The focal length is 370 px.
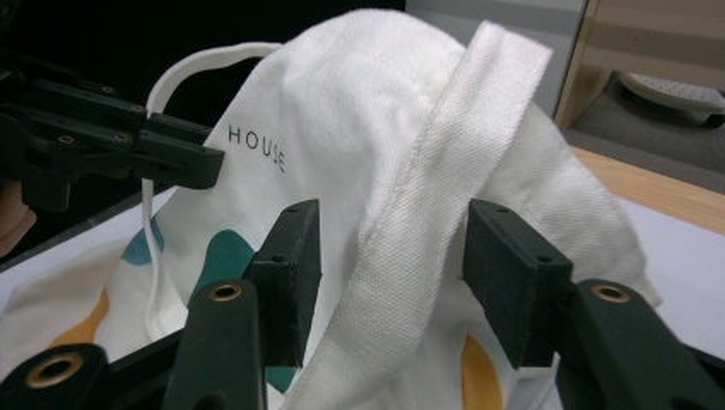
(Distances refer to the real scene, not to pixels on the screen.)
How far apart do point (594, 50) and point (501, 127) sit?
143.4 cm

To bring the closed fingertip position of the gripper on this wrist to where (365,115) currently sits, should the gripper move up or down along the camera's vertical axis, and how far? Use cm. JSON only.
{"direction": "up", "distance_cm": 3.5}

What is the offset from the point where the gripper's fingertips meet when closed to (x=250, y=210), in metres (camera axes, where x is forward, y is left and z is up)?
(0.087, 0.069, 0.003)

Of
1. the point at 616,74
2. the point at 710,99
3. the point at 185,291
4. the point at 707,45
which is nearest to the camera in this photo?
the point at 185,291

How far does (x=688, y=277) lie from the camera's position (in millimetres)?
298

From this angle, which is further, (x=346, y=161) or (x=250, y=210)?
(x=250, y=210)

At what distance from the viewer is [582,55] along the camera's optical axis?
1254mm

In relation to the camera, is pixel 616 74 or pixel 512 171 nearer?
pixel 512 171

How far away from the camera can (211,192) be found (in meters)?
0.212

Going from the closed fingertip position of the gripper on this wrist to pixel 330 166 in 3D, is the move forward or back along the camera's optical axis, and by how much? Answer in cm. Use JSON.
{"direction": "forward", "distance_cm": 3.0}

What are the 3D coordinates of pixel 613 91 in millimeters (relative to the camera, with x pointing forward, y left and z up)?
(1726, -1176, 531)

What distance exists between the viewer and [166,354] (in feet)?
0.214

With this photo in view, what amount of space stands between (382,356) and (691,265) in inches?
13.25

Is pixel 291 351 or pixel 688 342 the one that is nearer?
pixel 291 351

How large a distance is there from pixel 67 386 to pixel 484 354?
0.161 metres

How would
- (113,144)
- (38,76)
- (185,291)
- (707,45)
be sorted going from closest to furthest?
1. (113,144)
2. (38,76)
3. (185,291)
4. (707,45)

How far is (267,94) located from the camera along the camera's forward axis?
18.0 centimetres

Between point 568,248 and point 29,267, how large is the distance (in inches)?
18.33

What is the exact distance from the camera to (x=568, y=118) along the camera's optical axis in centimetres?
148.3

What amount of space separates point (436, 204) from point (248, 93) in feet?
0.423

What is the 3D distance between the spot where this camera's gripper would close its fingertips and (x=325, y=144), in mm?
48

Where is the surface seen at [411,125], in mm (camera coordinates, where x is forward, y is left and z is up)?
(104, -14, 22)

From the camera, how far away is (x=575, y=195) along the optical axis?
101mm

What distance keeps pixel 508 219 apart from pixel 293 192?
0.109 m

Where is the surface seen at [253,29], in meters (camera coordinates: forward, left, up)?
(1.261, 0.367, 0.597)

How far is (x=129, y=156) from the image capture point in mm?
177

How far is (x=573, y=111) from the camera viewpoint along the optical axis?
1499 millimetres
